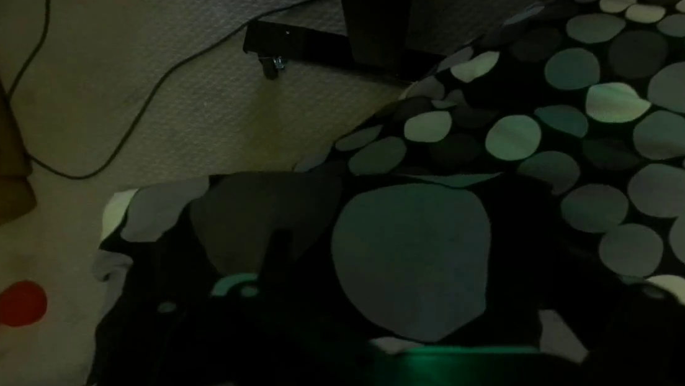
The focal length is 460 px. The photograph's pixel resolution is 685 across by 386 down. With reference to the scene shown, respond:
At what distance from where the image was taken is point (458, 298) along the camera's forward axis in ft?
0.993

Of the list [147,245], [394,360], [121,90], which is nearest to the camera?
[394,360]

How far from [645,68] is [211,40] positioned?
103.8 cm

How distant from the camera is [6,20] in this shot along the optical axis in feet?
4.064

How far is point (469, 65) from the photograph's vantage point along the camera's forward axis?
0.450 meters

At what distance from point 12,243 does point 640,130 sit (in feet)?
4.665

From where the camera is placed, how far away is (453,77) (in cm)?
45.3

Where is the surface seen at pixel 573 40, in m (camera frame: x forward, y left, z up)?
(0.418, -0.207, 0.137)

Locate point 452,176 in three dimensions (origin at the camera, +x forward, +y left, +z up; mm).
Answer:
(362, -86, 13)

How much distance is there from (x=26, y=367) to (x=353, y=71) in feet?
3.819

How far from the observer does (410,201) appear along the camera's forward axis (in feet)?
1.059

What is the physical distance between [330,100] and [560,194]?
84.9cm

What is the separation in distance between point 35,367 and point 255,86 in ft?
3.119

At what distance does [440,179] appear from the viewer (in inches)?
13.73

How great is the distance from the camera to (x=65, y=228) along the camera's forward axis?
1196 millimetres

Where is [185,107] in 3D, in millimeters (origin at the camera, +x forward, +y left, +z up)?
(1188, 414, 226)

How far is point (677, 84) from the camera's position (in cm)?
37.7

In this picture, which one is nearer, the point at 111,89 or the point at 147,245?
the point at 147,245

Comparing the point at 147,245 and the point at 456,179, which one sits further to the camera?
the point at 147,245

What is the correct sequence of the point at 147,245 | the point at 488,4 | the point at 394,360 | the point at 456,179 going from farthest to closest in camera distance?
the point at 488,4, the point at 147,245, the point at 456,179, the point at 394,360

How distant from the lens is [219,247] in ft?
1.126

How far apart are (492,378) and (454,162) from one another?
1.032 feet
